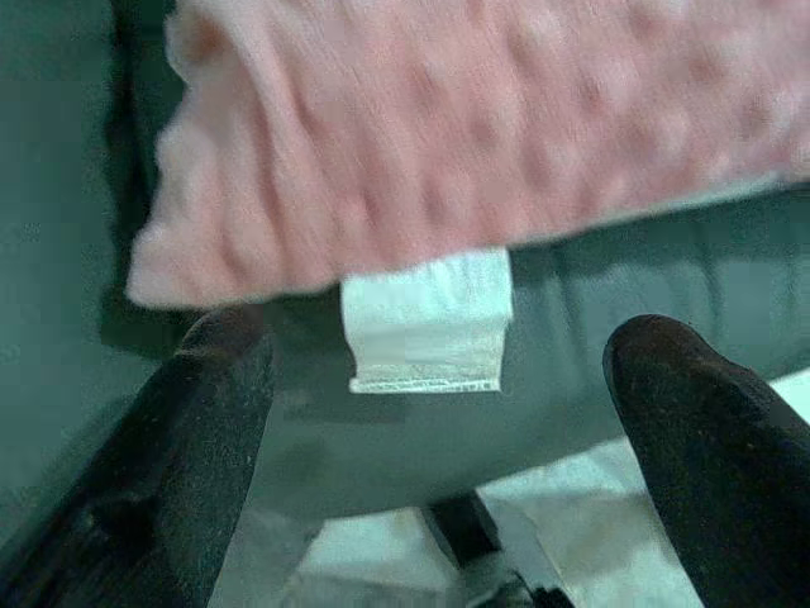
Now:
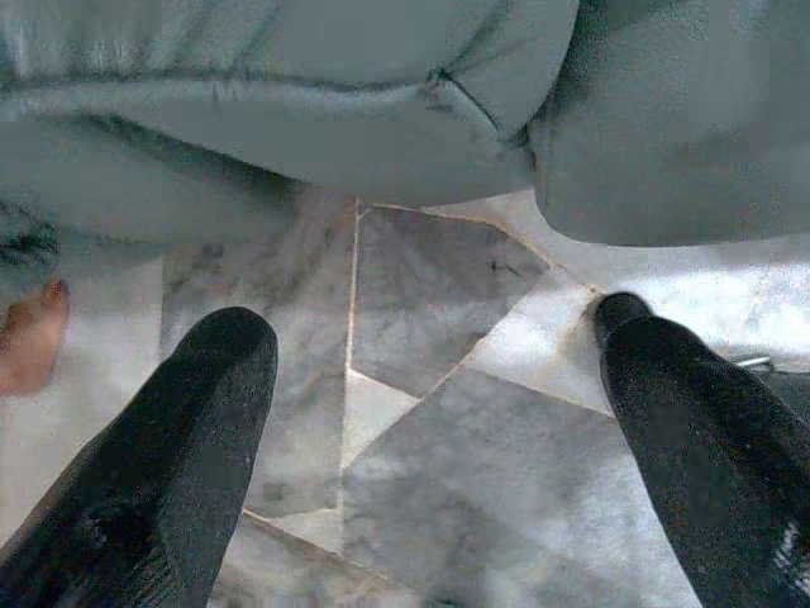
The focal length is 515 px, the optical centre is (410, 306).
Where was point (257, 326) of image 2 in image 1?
on the gripper
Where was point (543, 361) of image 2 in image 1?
[365, 552]
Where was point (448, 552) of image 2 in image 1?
out of view
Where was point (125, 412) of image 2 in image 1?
on the gripper
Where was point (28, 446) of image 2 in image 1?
out of view
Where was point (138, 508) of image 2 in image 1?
on the gripper
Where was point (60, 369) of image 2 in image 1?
out of view
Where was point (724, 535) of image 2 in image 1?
on the gripper
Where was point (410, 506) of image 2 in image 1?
out of view
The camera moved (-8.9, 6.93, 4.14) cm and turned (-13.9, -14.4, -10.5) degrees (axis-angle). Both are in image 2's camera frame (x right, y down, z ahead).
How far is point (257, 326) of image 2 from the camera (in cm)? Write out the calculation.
Match in image 1: it moves with the camera, so can't triangulate
Depth ≈ 9.6 cm
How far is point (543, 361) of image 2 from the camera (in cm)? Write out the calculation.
Match in image 1: (365, 552)
Lens distortion: small
With the camera's turn undone = (365, 552) rotated by (13.9, 14.4, 10.5) degrees = (464, 413)
Disparity in x = 464 − 543 = -79 px
Pixels from centre = 464 − 410 = 54 px
Depth = (focal length × move right − pixels from centre × move ahead) ÷ disparity = (515 × (-8.9) − 54 × 4.14) ÷ (-79) = (-4583.5 − 223.56) ÷ (-79) = -4807.06 ÷ (-79) = 60.8 cm
